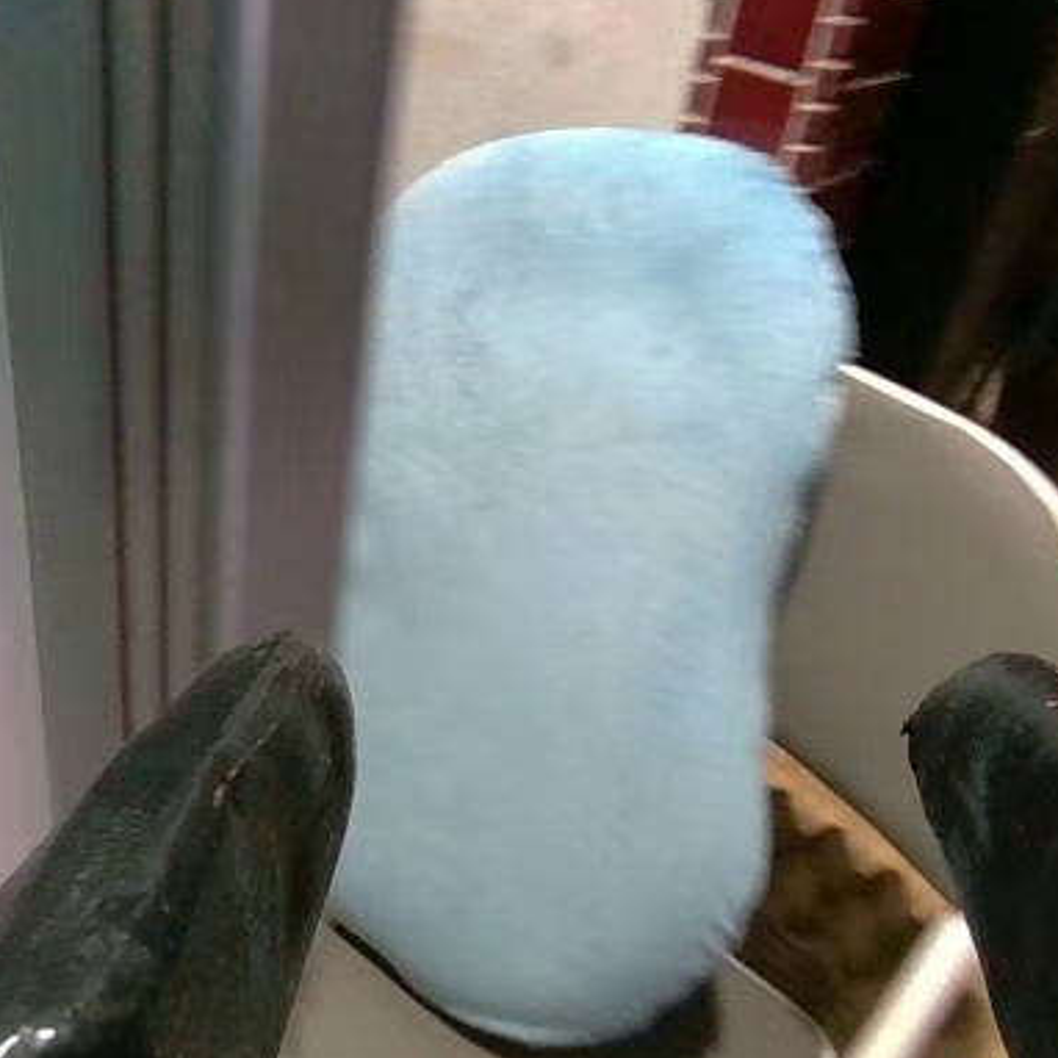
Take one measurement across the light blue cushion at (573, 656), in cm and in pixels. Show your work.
Real span ≈ 41.3 cm
Edge pixels: (528, 1041), (636, 131)
Apparent span = √((636 − 528)² + (1041 − 131)²) = 916 px
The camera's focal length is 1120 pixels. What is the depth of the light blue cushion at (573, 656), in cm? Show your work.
Distance from the camera = focal length × real span / apparent span = 1120 × 41.3 / 916 = 50.5 cm
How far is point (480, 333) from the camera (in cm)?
51.0
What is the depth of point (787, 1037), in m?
0.597
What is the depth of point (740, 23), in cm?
53.1
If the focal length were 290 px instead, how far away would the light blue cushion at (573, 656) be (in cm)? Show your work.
Distance from the camera = focal length × real span / apparent span = 290 × 41.3 / 916 = 13.1 cm
